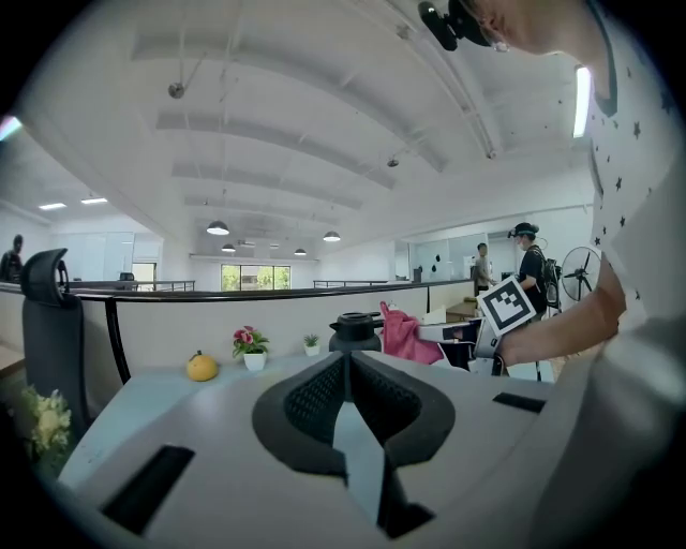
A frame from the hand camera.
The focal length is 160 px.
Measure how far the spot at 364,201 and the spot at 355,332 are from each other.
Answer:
548 cm
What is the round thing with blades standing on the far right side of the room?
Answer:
It's a large fan with dark blades inside a round cage.
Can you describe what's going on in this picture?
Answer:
A fisheye view shows a pale tabletop in a bright, open white room, with dark gripper jaws in the foreground. Someone in a star-patterned top leans in from the right, with a black-and-white square marker near their hand. A few small items, including potted plants, sit along a low partition, and other people stand in the background.
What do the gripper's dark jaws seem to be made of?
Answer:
They look like they're made of black plastic or rubber with a textured inner surface.
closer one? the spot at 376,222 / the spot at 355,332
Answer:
The spot at 355,332
